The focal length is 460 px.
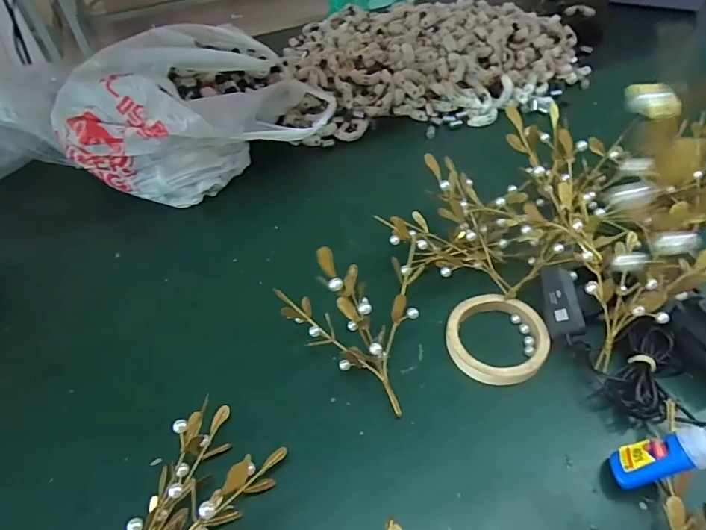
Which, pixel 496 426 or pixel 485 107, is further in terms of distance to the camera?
pixel 485 107

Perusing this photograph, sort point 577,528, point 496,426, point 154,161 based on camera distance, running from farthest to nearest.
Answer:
point 154,161 → point 496,426 → point 577,528

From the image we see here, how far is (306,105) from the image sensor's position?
2.416 ft

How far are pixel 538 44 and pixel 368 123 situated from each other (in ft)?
1.177

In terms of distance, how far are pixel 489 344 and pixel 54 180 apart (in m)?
0.678

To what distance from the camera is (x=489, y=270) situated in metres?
0.486

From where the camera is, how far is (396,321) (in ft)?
1.418

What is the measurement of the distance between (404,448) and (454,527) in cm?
7.0

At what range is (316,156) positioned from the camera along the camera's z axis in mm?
694

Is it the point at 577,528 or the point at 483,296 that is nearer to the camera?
the point at 577,528

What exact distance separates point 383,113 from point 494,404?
500mm

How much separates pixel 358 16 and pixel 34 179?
660mm

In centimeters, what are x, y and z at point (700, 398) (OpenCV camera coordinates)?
(32.7, 12.5, 43.0)

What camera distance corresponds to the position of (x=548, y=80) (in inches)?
30.65

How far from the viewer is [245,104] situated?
0.616m

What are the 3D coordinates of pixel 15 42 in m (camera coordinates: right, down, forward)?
(-0.678, -0.447, 0.917)

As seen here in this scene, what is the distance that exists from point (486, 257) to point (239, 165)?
360 mm

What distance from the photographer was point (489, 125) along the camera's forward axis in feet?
2.406

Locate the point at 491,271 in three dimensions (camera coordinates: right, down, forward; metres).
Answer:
(0.147, 0.007, 0.486)

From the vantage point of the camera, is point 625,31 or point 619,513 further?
point 625,31

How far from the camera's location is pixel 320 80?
0.735 metres

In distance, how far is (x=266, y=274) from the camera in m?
0.551

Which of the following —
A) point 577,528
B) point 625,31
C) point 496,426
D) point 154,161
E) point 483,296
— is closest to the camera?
point 577,528
